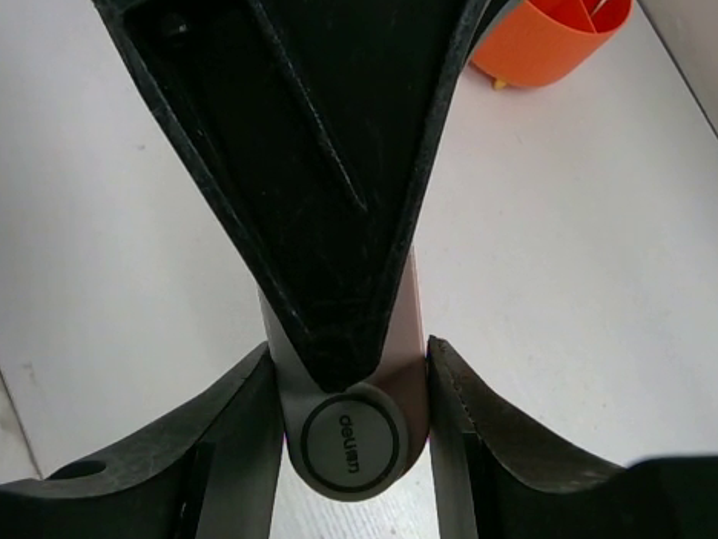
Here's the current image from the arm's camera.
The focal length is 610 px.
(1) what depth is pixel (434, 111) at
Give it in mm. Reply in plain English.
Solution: The depth of pixel (434, 111) is 115 millimeters.
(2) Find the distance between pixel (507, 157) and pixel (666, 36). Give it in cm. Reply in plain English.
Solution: Going straight from pixel (507, 157) to pixel (666, 36) covers 34.6 centimeters.
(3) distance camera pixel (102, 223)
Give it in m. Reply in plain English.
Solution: In this image, the depth of pixel (102, 223) is roughly 0.371 meters.
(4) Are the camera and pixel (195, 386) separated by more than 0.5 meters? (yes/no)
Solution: no
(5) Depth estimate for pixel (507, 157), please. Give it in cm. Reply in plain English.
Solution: Looking through the camera, pixel (507, 157) is about 51.6 centimeters away.
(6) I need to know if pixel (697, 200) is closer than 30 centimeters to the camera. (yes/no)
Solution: no
